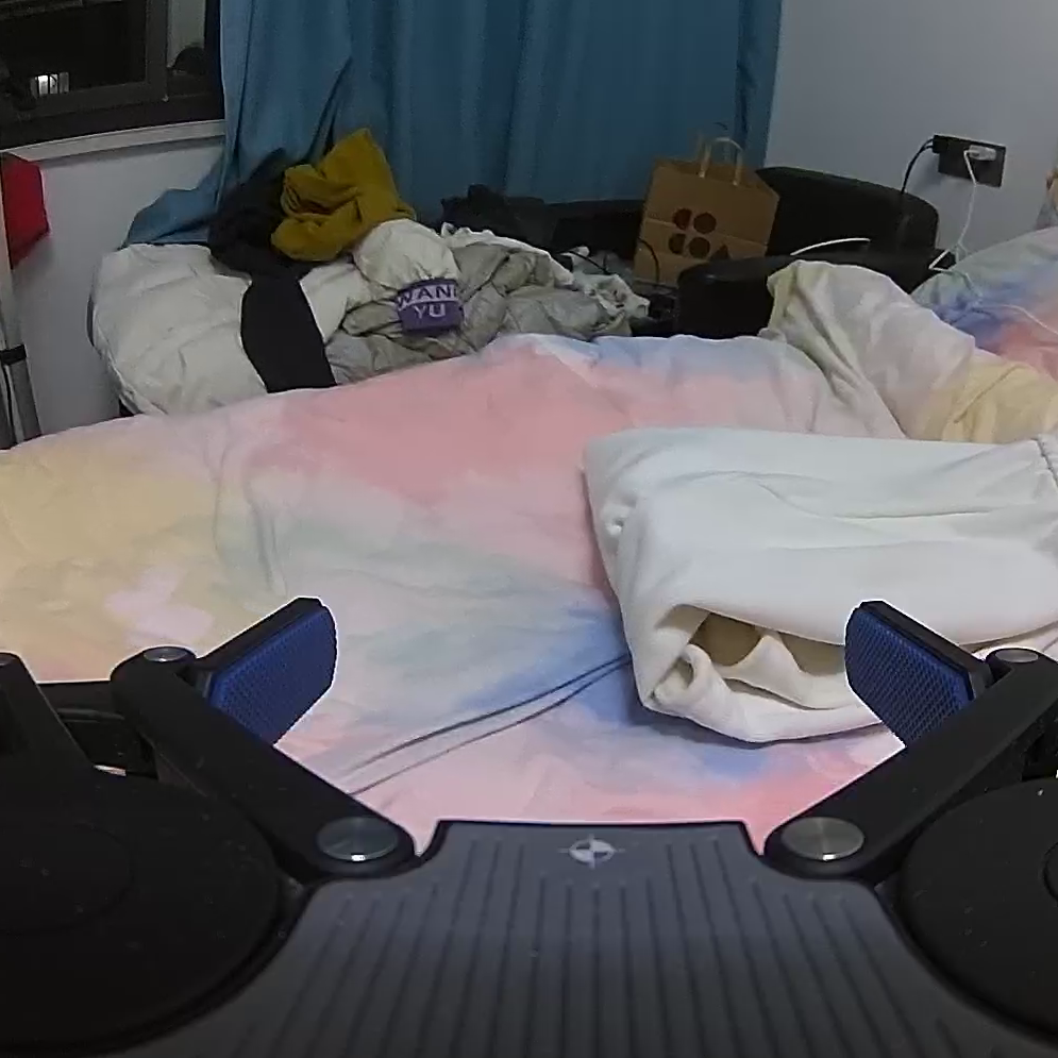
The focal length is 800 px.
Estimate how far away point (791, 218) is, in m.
1.819
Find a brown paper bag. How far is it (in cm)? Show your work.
Pixel: (705, 206)
Endpoints: (644, 202), (772, 223)
Size in the image = √((772 - 644)² + (223 - 202)²) = 130 px
Real size ≈ 30.3 cm
Depth = focal length · real size / size in the image = 800 · 30.3 / 130 = 186.5 cm
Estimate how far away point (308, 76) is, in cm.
151.0
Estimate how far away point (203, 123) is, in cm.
152.0
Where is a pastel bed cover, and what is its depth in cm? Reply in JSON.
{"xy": [422, 500], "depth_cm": 61.5}
